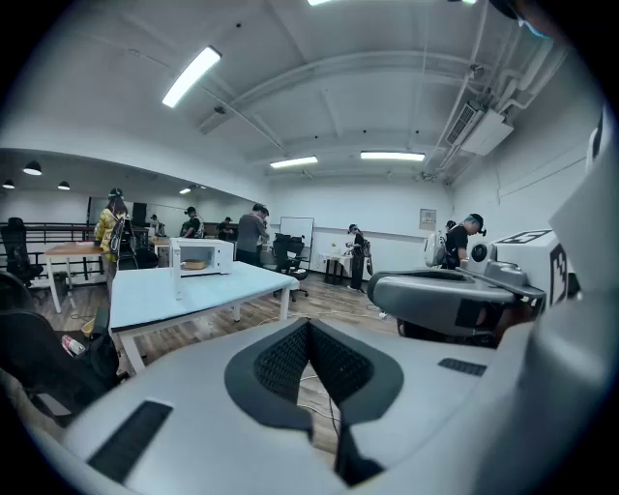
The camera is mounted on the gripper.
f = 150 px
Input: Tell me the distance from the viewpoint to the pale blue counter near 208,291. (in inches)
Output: Close to 30 inches.
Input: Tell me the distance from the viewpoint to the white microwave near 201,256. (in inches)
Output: Close to 44 inches.
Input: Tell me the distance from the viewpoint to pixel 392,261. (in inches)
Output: Close to 142 inches.
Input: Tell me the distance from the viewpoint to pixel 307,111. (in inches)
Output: Close to 87 inches.
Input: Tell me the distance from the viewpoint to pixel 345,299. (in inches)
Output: Close to 109 inches.
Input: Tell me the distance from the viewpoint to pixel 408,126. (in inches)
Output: Close to 78 inches.
